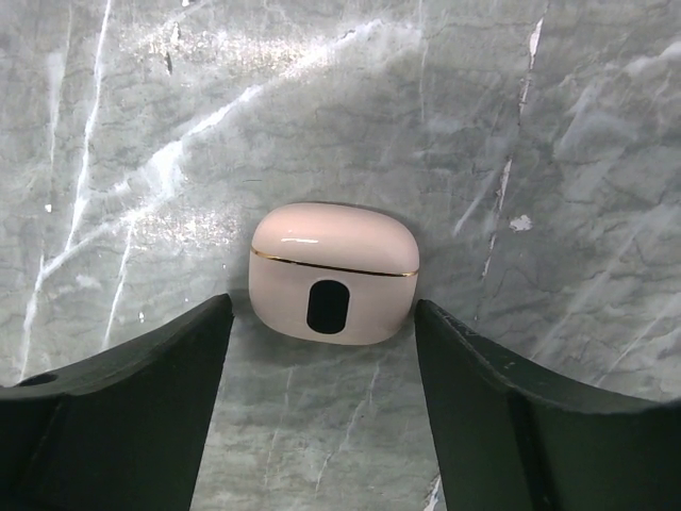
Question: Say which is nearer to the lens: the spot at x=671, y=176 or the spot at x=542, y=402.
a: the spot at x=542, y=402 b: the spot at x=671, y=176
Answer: a

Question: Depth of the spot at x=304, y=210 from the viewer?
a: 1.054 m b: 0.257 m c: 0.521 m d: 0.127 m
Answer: d

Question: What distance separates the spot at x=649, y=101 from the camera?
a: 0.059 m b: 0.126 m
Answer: b

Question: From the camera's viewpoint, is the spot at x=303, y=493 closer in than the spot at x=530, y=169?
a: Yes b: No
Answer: b

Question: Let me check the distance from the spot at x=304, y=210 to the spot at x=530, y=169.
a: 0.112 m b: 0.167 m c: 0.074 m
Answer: c

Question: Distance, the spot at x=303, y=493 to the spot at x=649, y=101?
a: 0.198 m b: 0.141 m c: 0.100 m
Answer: a

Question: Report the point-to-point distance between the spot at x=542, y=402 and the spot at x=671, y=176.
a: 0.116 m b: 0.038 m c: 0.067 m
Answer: a

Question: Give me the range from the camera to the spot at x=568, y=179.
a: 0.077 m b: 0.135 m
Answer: b

